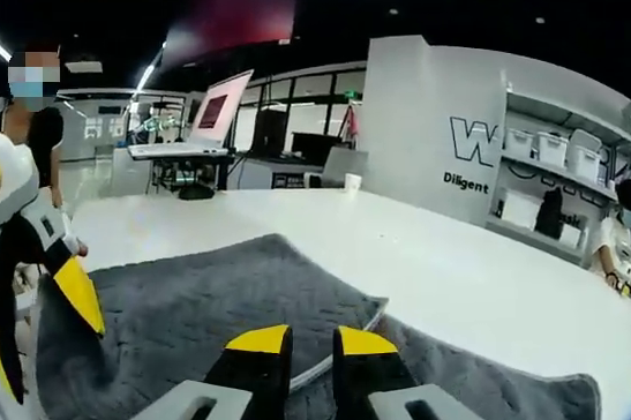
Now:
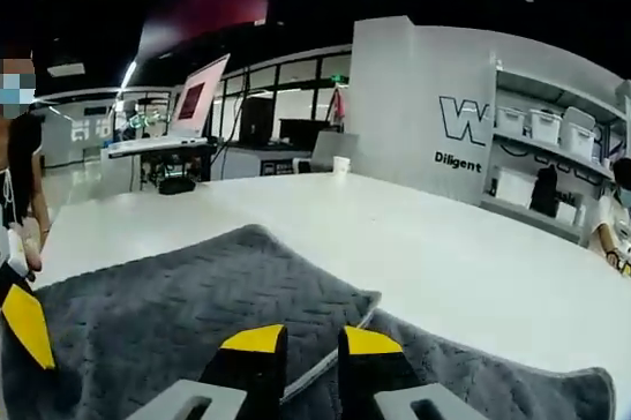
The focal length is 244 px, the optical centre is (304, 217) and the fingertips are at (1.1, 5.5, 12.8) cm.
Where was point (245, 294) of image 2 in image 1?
[269, 294]
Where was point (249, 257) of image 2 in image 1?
[271, 263]
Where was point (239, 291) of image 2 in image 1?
[263, 291]
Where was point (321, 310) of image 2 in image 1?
[335, 311]
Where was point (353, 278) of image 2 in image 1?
[363, 286]
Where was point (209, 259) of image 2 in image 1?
[234, 261]
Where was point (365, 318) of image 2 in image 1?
[372, 320]
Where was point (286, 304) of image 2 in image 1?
[305, 304]
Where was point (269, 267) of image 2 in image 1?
[289, 272]
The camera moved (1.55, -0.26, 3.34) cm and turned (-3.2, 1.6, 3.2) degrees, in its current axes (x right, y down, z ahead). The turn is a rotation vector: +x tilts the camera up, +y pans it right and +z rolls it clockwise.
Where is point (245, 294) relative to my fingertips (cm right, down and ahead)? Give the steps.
In image 1: (269, 294)
Lens distortion: too large to triangulate
Depth: about 21.1 cm
Right of the camera: about -5.5 cm
Down from the camera: about 7.1 cm
Offset = (right, down, depth) - fingertips = (-5.5, 7.1, 21.1) - (1.1, 5.5, 12.8) = (-6.6, 1.6, 8.3) cm
Between the fingers? no
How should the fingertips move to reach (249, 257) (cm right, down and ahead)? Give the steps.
In image 1: (271, 263)
Lens distortion: small
Without the rotation = (271, 263) rotated by (3.2, -1.6, -3.2) degrees = (267, 251)
Parallax in x = 267 - 249 = 18 px
Pixels from centre = 267 - 304 = -37 px
Depth = (focal length * move right - pixels from centre * move ahead) / parallax = (244 * 1.55 - (-37) * 3.34) / 18 = (378.2 - (-123.58)) / 18 = 501.78 / 18 = 27.9 cm
Right of the camera: about -6.5 cm
Down from the camera: about 4.8 cm
Offset = (right, down, depth) - fingertips = (-6.5, 4.8, 27.9) - (1.1, 5.5, 12.8) = (-7.6, -0.7, 15.1) cm
Between the fingers? no
